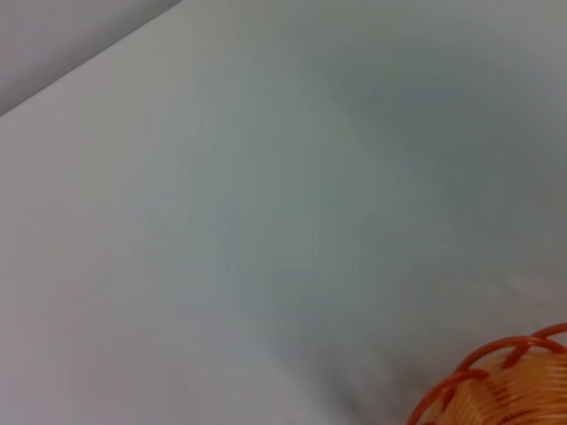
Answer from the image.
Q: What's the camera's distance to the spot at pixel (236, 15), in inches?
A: Roughly 12 inches
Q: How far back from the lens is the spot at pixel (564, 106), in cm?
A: Roughly 27 centimetres
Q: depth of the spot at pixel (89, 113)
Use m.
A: Roughly 0.29 metres
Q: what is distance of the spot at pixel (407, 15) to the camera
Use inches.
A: Roughly 12 inches
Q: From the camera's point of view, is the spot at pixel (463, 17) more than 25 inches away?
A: No
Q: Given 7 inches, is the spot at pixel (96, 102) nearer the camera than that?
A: No
